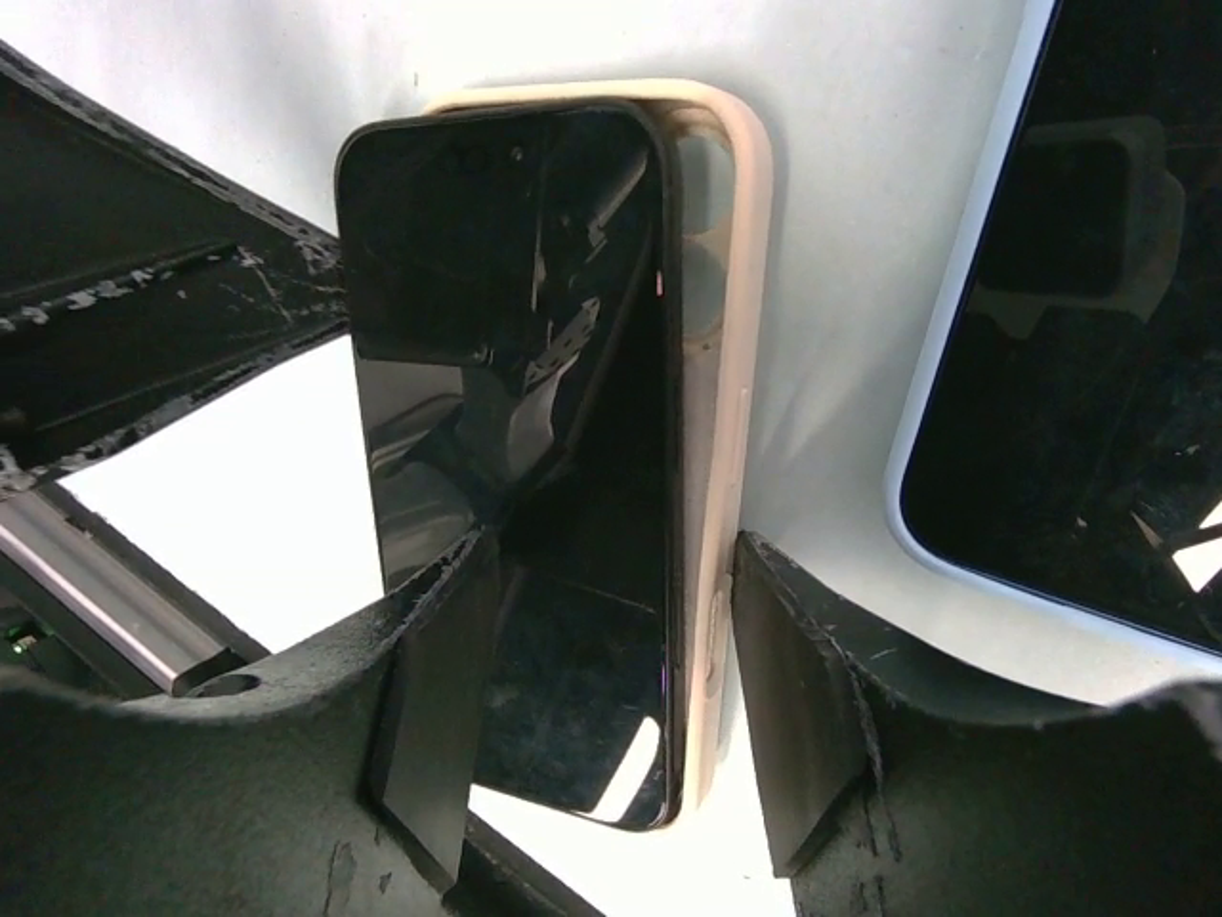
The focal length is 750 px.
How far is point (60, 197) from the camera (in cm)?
11.9
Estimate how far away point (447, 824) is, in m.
0.11
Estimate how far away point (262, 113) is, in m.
0.18
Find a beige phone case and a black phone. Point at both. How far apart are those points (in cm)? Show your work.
Beige phone case: at (694, 109), depth ≈ 12.5 cm
Black phone: at (510, 234), depth ≈ 13.3 cm
Offset in the image plane ≈ 3.7 cm
Depth offset = 13.3 − 12.5 = 0.8 cm
Distance = √(offset in the image plane² + depth offset²) = √(3.7² + 0.8²) = 3.8 cm
